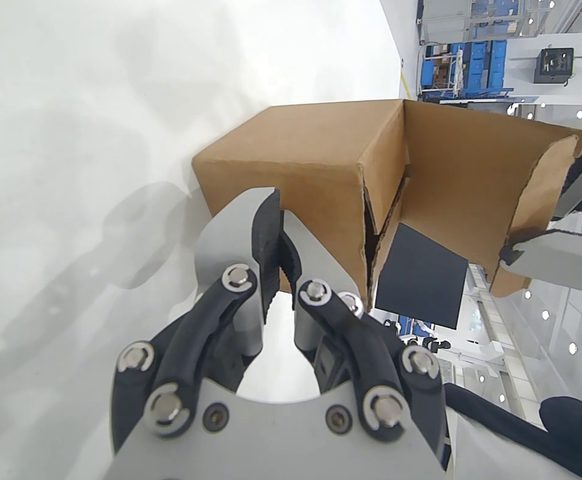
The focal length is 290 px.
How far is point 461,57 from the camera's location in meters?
5.517

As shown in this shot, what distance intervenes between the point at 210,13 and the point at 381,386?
163 mm

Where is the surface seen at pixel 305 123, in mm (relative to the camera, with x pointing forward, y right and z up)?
(144, 7, 59)

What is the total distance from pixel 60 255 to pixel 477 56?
751.0 cm

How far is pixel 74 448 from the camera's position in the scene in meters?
0.103

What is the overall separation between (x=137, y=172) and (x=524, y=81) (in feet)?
25.017

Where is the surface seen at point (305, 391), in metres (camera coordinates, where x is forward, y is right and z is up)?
(0.334, 0.016, -0.168)

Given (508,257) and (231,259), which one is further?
(508,257)

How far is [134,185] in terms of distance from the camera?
10.9 centimetres

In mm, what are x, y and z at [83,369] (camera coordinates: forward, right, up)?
(102, -75, -47)

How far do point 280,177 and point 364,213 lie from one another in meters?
0.038

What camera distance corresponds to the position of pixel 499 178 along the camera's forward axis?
129 millimetres

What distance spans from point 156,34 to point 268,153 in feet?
0.214

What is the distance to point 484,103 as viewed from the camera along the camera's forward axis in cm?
591.7

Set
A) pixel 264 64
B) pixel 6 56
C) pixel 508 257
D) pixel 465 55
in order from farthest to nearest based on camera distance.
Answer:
pixel 465 55 > pixel 264 64 > pixel 508 257 > pixel 6 56

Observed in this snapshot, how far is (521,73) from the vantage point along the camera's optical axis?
5.312m

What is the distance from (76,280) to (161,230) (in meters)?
0.038

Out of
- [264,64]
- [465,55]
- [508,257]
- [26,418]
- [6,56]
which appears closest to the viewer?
[6,56]

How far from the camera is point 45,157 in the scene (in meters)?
0.080

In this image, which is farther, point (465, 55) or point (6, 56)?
point (465, 55)

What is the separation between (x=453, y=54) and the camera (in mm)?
5529

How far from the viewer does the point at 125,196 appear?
10.6 cm

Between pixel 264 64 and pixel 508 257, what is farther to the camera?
pixel 264 64
